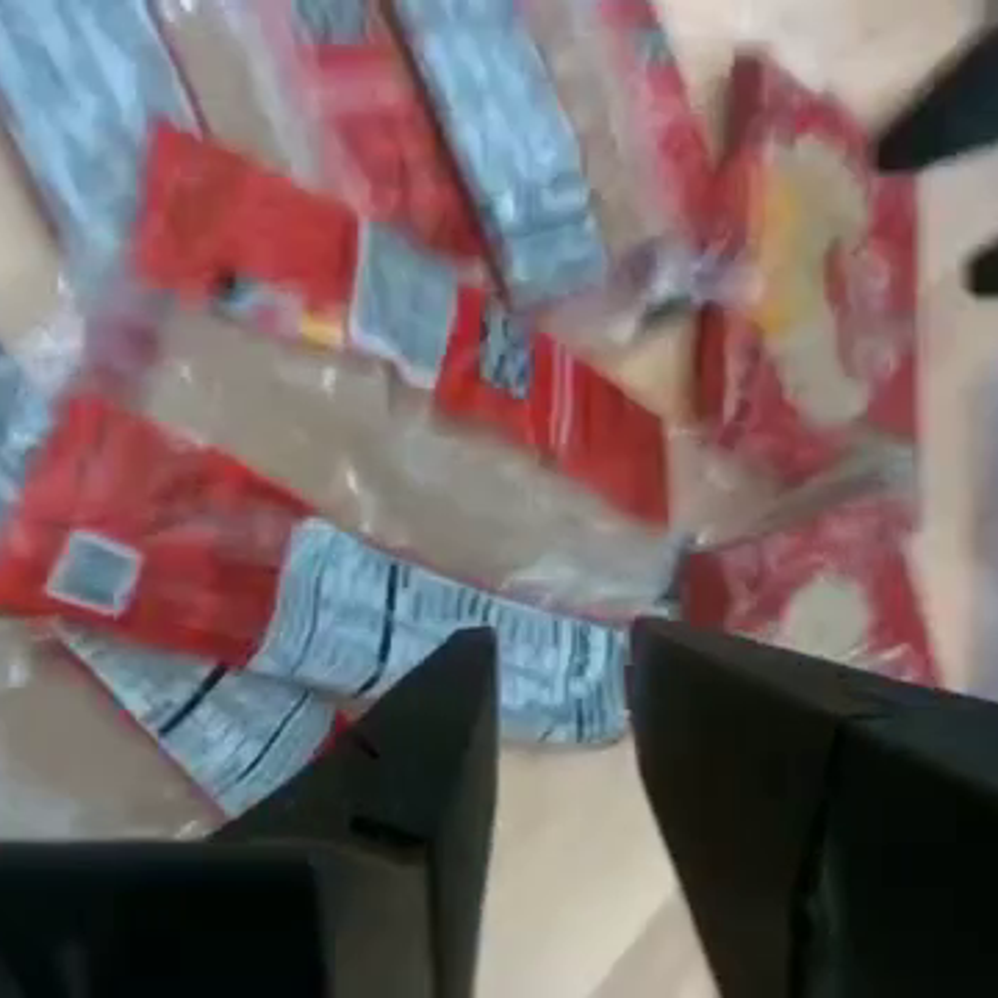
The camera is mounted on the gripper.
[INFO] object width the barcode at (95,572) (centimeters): 1.5
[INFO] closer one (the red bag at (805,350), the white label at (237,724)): white label
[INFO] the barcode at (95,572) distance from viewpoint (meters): 0.176
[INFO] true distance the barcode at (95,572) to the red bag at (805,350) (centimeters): 24.9
